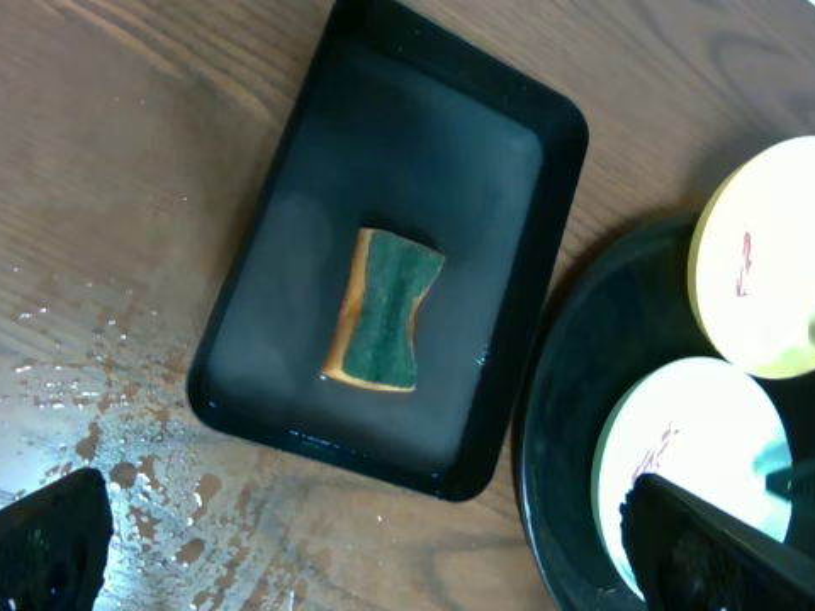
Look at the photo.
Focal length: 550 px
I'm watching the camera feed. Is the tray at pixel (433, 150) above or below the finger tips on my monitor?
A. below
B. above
B.
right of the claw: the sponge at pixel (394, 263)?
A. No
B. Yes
B.
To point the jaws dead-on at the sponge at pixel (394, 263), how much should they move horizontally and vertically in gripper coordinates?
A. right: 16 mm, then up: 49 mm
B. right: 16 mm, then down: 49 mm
B.
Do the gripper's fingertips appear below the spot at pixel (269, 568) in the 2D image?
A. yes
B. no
B.
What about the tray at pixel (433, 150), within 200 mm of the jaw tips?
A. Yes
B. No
B.
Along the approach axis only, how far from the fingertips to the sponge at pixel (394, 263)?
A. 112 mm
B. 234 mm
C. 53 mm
B.
